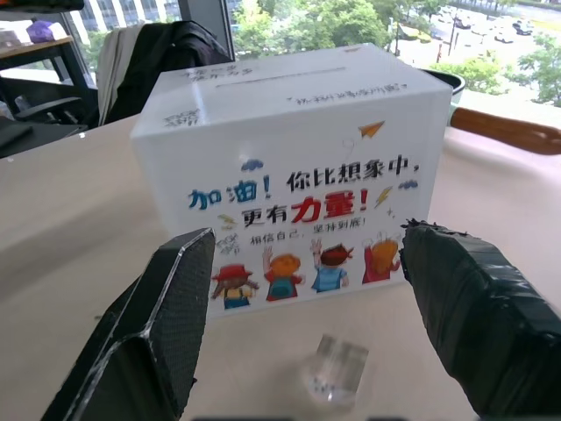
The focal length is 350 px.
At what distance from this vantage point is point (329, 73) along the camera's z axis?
0.708 ft

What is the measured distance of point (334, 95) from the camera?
0.609 feet

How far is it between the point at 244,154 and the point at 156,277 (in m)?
0.124

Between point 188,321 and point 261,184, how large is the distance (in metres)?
0.126

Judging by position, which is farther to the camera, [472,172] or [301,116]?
[472,172]

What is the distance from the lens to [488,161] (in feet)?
1.239

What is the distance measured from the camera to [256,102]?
7.54 inches

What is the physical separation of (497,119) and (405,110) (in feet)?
0.981

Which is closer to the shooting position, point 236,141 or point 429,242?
point 429,242

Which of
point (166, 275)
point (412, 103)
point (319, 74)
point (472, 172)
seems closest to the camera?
point (166, 275)

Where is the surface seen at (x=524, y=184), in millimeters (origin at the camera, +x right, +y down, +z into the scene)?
(249, -26, 340)

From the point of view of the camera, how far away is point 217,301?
0.825 feet

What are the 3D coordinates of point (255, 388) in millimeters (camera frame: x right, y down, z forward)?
(-12, 108, 210)

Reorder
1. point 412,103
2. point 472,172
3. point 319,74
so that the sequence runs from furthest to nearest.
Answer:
point 472,172, point 319,74, point 412,103

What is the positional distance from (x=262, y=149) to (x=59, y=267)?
24.6 cm

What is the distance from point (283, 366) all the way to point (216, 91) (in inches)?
7.03

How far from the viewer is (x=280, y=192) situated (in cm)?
20.1

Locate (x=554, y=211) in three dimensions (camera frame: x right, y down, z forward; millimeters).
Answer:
(250, 1, 305)

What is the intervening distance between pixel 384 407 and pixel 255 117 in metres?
0.174

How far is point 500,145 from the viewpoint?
401 millimetres

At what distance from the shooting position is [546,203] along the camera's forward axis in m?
0.314

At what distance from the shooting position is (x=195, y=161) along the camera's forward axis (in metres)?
0.189
